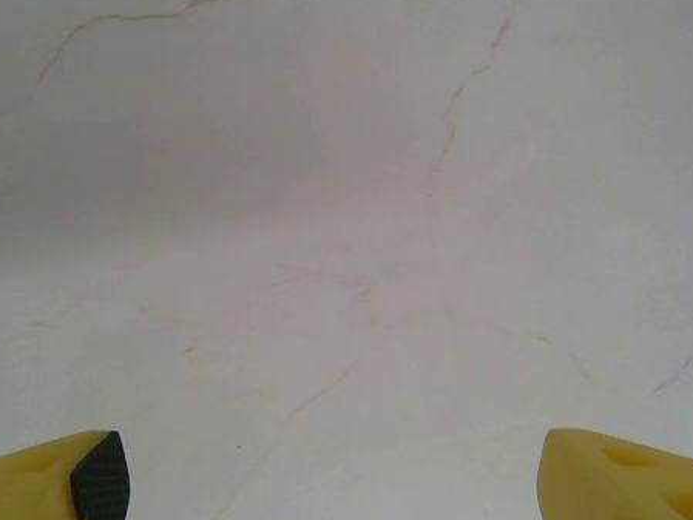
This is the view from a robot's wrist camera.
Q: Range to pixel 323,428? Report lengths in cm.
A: 22.9 centimeters
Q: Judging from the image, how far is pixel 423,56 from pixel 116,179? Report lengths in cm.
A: 14.2 centimeters
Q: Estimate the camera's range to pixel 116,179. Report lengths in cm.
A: 21.8 centimeters
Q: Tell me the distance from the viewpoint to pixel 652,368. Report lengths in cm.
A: 28.1 centimeters
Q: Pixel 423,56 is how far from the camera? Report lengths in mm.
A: 267 millimeters
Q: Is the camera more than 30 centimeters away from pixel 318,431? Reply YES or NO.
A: NO
